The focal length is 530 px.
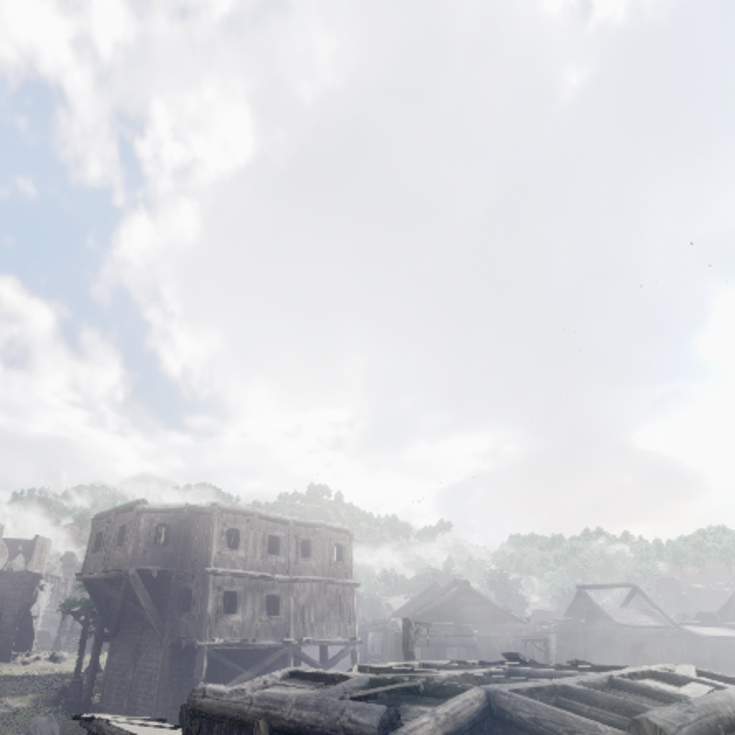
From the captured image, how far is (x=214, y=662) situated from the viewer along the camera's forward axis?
71.8 feet

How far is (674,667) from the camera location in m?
12.9

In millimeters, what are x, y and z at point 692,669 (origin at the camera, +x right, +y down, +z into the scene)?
(7675, 7363, 12325)

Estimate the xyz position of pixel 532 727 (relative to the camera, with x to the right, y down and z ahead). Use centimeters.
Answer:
(225, 506, 691)

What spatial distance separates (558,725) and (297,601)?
19440 mm

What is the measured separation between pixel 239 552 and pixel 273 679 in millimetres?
13626

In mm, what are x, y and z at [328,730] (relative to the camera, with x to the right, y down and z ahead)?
(-522, 4811, 6344)

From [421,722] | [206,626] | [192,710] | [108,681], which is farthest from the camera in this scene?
[108,681]

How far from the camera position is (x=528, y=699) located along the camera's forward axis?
23.8 feet

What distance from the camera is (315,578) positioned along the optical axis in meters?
25.2

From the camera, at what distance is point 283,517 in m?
25.3

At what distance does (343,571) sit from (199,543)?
28.1 feet

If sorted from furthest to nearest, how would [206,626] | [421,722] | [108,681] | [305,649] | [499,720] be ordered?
[305,649] → [108,681] → [206,626] → [499,720] → [421,722]

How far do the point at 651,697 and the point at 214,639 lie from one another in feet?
52.4

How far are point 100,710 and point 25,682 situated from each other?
14653 millimetres

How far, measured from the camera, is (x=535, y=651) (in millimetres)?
33121

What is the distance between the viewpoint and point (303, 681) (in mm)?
9592

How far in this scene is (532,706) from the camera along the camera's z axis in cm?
708

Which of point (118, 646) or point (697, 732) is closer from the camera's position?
point (697, 732)

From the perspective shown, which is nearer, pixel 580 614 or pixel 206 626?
pixel 206 626

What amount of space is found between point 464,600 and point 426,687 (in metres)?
29.1

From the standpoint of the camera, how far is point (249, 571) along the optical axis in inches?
885

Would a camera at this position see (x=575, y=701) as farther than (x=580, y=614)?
No
